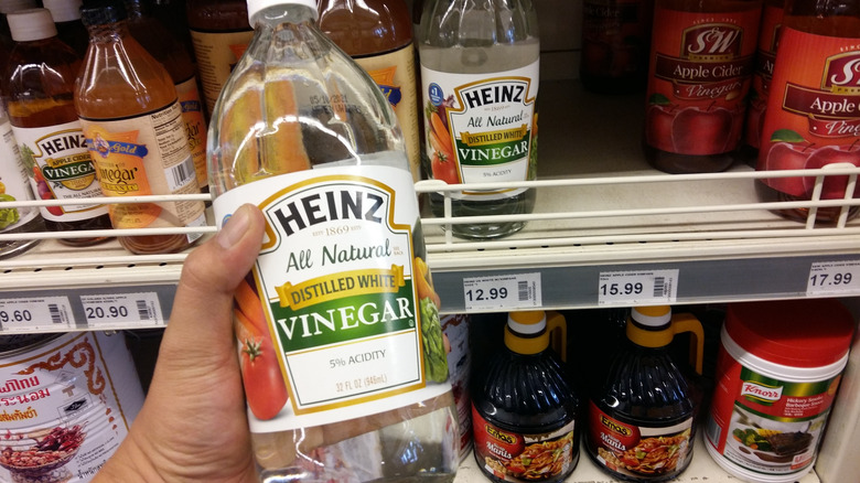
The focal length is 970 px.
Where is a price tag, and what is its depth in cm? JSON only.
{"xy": [122, 309], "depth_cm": 68.6}
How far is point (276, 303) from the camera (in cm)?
54.3
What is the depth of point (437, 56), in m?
0.694
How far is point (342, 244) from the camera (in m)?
0.536
